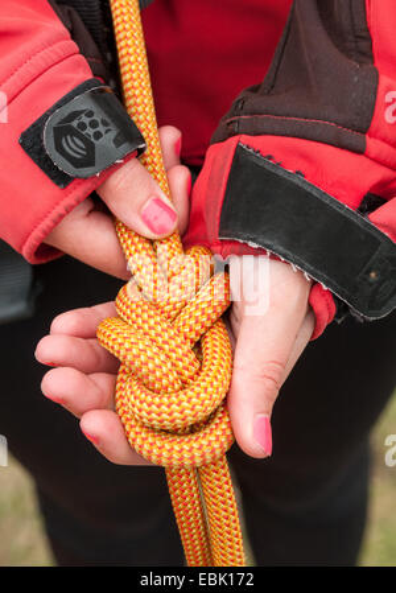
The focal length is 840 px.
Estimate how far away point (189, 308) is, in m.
0.39
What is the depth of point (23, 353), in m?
0.46
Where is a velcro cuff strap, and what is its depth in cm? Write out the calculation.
Pixel: (82, 135)
Endpoints: (31, 157), (127, 115)
Apparent size = √((127 − 31)² + (157 − 115)²) = 105 px
Physical size ≈ 4.6 cm
Depth = focal length × physical size ÷ apparent size = 840 × 4.6 ÷ 105 = 36.8 cm
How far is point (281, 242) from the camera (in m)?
0.37
